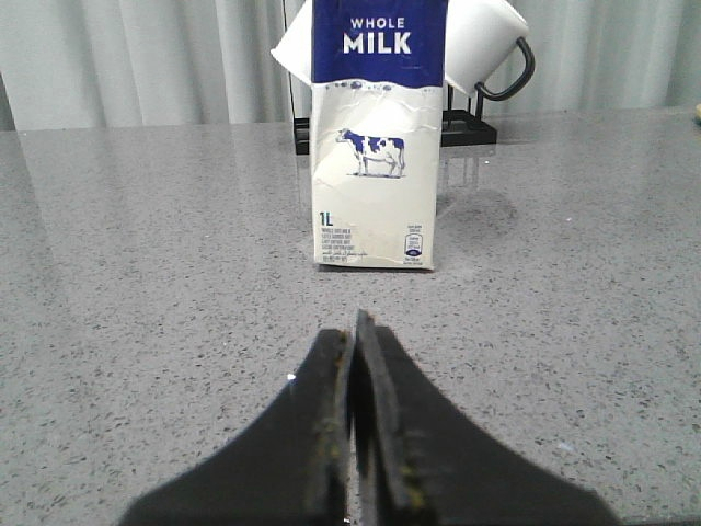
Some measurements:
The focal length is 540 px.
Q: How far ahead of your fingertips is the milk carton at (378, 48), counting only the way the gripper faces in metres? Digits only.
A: 0.200
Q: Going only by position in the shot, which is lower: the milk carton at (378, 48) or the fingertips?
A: the fingertips
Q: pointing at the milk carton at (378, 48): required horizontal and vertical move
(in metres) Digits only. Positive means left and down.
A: (-0.017, -0.067)
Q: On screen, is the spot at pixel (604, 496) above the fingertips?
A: no
